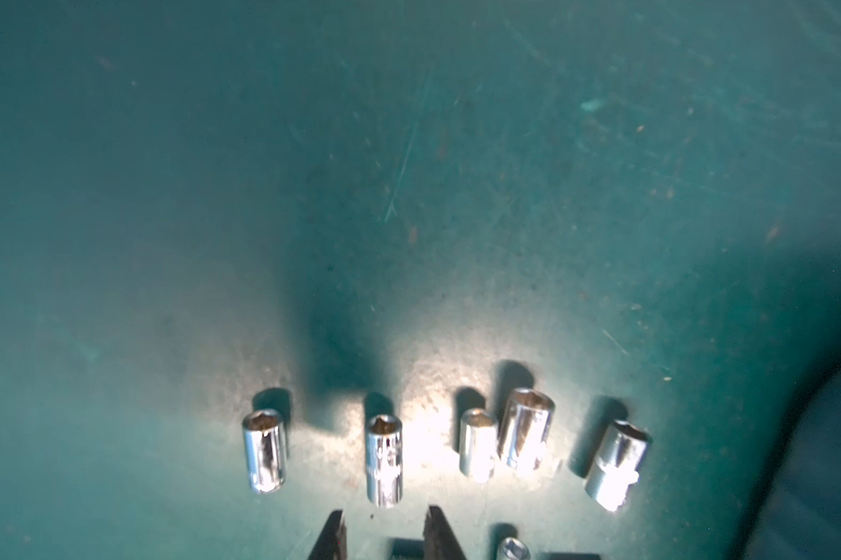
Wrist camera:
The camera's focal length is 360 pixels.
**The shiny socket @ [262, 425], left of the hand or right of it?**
Left

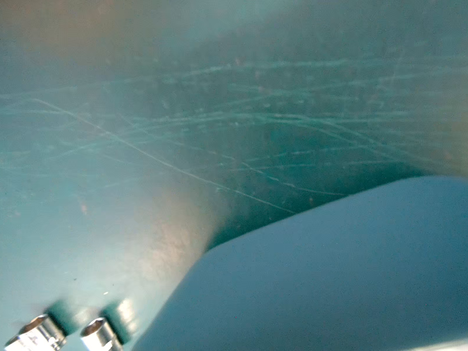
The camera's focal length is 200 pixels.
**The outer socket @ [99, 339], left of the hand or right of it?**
Left

